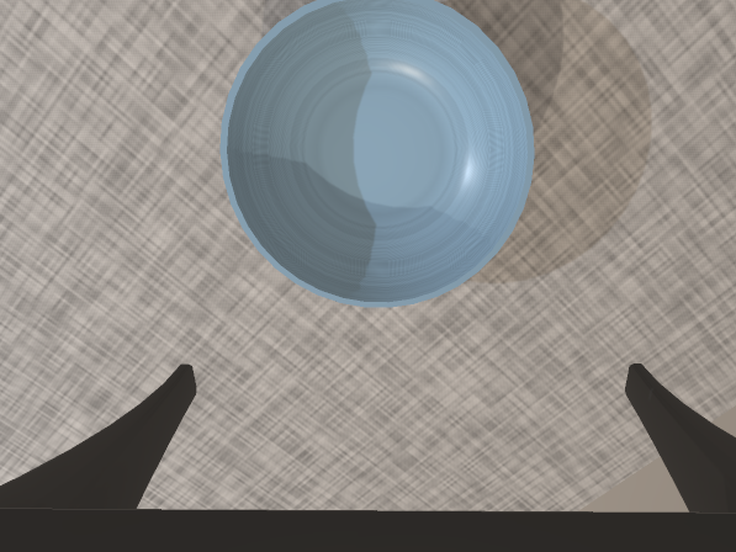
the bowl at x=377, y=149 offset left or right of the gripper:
0.6 inches to the left.
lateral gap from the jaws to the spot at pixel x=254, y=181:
2.9 inches to the left.
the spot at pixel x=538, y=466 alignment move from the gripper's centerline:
3.5 inches to the right and 7.1 inches down.
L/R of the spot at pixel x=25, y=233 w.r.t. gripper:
Left.
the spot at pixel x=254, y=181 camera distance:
10.3 inches.
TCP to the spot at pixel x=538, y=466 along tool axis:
6.8 inches.
